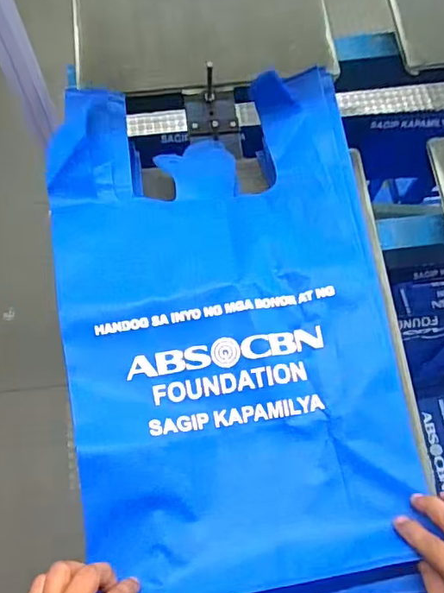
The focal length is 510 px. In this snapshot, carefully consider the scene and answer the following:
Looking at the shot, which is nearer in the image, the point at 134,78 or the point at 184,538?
the point at 184,538

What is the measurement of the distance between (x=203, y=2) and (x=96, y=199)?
1.452ft

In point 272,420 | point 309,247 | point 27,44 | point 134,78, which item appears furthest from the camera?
point 134,78

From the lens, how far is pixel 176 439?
49.1 cm

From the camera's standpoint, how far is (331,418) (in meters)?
0.500

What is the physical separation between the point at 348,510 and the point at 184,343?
0.230 m

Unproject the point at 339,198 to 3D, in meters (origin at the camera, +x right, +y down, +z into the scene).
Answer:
(0.131, -0.106, 0.590)

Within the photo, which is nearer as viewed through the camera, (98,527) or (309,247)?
(98,527)

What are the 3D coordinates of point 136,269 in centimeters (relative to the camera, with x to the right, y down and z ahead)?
(-9.4, -2.6, 55.7)

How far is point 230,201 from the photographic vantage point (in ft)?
2.054

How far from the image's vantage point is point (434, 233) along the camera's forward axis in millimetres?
782

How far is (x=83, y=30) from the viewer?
829 mm

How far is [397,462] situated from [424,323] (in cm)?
58.9

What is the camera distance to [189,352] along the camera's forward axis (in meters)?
0.523

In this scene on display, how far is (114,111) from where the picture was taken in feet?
2.135

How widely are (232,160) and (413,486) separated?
0.454 m

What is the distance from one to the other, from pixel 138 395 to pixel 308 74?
0.449 metres

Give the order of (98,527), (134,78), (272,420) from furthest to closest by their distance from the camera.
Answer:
1. (134,78)
2. (272,420)
3. (98,527)

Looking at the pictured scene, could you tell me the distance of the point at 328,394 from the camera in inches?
20.11

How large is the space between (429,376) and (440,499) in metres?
1.016

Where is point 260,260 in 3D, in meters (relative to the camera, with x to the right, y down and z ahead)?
(0.042, -0.037, 0.567)

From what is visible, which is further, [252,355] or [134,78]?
[134,78]

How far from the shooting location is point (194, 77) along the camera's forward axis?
81.4cm
